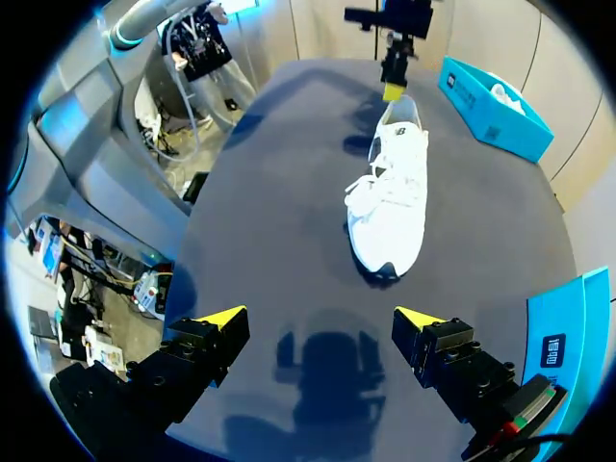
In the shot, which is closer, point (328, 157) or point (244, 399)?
point (244, 399)

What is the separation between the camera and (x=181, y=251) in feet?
0.988

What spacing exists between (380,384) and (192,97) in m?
2.711

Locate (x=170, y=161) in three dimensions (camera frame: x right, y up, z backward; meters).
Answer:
(-1.653, 0.828, -1.653)

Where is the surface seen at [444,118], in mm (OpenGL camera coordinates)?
(337, 324, -412)

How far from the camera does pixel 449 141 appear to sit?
0.372 metres

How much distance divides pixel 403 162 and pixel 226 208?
0.294 m

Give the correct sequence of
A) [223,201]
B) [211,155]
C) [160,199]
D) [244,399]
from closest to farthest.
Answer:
[244,399] → [223,201] → [160,199] → [211,155]

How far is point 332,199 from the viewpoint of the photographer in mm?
319

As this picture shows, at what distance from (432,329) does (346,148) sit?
36.4cm

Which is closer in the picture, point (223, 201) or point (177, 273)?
point (177, 273)

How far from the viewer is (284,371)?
219mm

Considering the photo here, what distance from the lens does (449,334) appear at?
0.211ft

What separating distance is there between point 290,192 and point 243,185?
0.096 meters

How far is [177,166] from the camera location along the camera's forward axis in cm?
158.0

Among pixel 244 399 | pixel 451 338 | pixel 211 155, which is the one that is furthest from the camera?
pixel 211 155

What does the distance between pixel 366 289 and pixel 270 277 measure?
0.431 ft

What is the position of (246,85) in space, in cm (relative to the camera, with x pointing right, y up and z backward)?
(-61.9, 125.4, -124.5)

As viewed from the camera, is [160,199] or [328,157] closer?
[328,157]

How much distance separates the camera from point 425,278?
0.835ft

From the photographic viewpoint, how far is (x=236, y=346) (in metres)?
0.093

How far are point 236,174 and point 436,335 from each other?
1.321 ft

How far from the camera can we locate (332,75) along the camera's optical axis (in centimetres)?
54.7
